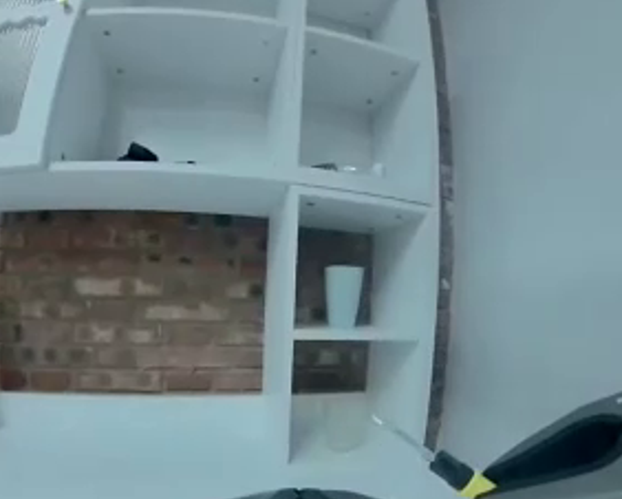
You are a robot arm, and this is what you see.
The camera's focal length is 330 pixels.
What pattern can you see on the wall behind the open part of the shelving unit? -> brickwork
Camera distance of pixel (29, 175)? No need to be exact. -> around 0.50 m
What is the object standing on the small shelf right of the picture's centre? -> a pale cup
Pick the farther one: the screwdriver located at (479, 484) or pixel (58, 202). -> pixel (58, 202)
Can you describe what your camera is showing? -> A white shelving unit stands against a brick wall, with a pale cup on one shelf, a few small items on others, and a black and yellow tool with a metal shaft at the lower right.
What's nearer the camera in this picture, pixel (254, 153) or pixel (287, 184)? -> pixel (287, 184)
